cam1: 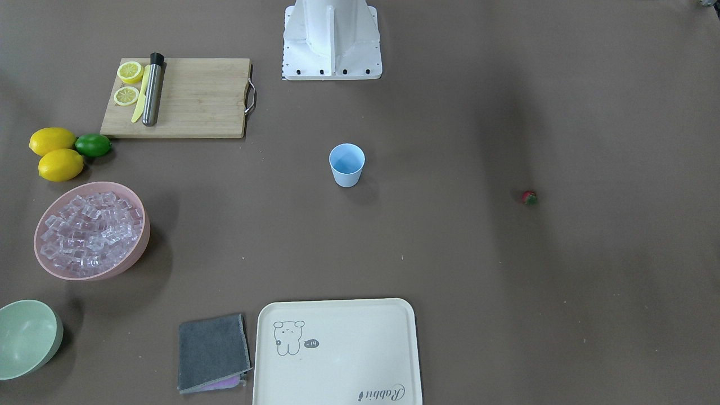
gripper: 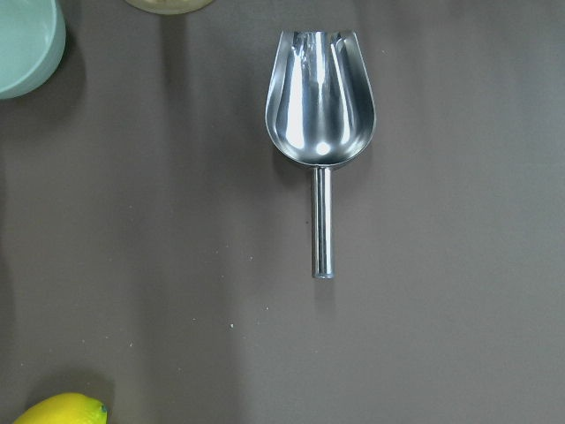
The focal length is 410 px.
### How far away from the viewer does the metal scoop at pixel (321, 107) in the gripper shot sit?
370 mm

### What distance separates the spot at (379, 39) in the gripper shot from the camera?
399 mm

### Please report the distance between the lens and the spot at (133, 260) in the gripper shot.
390 mm

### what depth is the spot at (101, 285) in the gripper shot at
389 mm

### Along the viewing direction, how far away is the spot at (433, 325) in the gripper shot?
384 mm

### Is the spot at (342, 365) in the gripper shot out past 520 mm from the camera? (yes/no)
no

